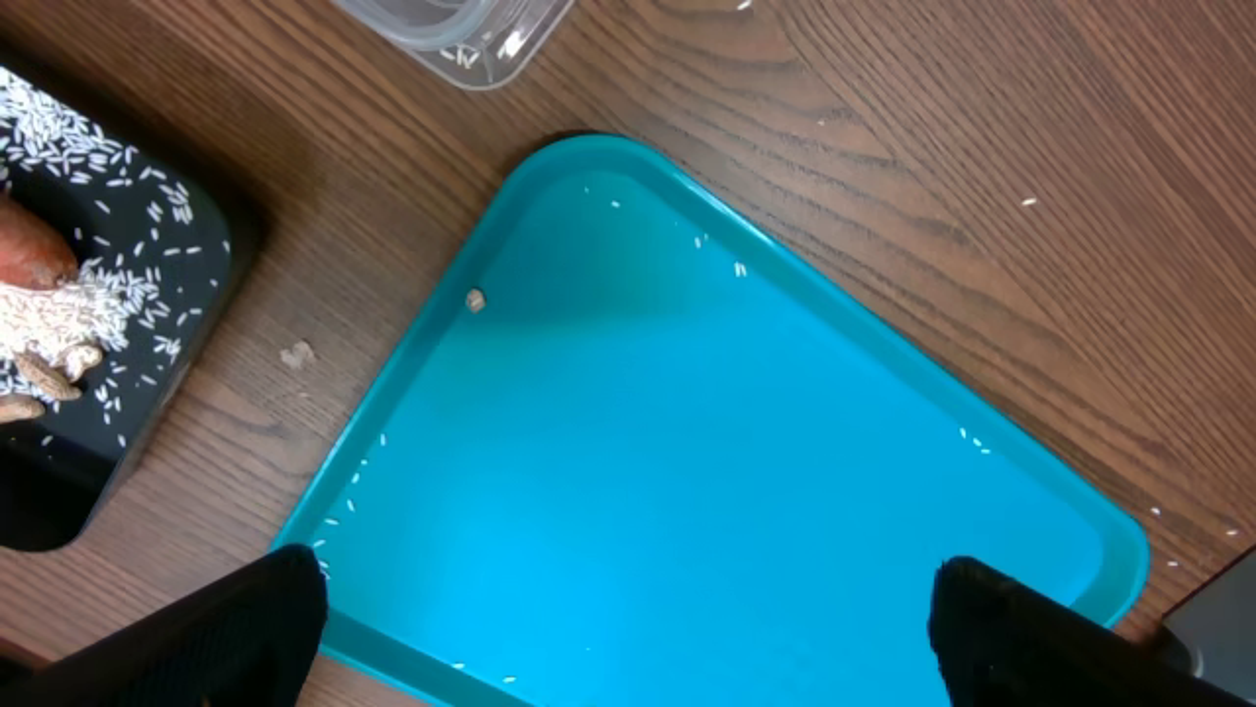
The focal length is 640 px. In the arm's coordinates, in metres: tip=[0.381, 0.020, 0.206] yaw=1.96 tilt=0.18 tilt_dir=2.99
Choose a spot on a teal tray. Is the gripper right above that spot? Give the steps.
Teal tray: pixel (746, 433)
Spot straight below the gripper: (585, 294)
Error right in the picture ≈ 0.081 m
Error up in the picture ≈ -0.072 m
Picture right, in the arm's axes = (cos(yaw), sin(yaw)) = (cos(1.96), sin(1.96)) = (-0.379, 0.925)
Picture up, in the arm's axes = (-sin(yaw), cos(yaw)) = (-0.925, -0.379)
Move = error right × picture right + error up × picture up = 0.081 × (-0.379, 0.925) + (-0.072) × (-0.925, -0.379) = (0.036, 0.102) m
New position = tip + move = (0.381, 0.020) + (0.036, 0.102) = (0.417, 0.122) m
Length of the move = √(0.036² + 0.102²) = 0.108 m
Lined up (within 0.02 m)? 0.108 ≥ 0.02, so no
